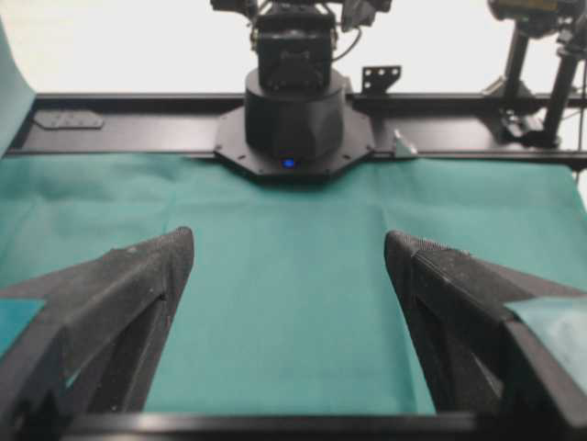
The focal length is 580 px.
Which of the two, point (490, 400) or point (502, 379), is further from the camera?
point (490, 400)

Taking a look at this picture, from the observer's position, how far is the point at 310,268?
0.567m

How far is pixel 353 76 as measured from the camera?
37.24 inches

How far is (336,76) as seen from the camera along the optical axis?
0.706 m

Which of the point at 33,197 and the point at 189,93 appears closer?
the point at 33,197

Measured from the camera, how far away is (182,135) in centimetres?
77.5

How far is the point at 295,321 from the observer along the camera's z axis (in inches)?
20.26

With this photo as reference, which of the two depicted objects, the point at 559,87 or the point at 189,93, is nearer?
the point at 559,87

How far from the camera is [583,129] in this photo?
2.531 ft

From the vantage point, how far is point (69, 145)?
757 mm

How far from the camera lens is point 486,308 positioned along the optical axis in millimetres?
104

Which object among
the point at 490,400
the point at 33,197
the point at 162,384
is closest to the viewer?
the point at 490,400

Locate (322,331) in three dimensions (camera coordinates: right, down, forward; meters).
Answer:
(0.034, 0.099, 0.506)

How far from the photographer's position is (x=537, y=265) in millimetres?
568

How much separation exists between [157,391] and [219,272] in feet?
0.462

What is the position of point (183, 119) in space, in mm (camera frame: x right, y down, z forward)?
(-137, -134, 808)

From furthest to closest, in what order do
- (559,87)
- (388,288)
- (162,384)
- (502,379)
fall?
(559,87), (388,288), (162,384), (502,379)

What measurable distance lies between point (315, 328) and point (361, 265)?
92 millimetres

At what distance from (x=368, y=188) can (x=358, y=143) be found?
0.072 m

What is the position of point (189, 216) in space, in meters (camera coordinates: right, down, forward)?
(-0.101, -0.001, 0.631)

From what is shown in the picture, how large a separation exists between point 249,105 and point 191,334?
0.979 ft

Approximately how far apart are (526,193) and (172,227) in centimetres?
39.6

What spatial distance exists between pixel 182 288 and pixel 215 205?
1.628 ft
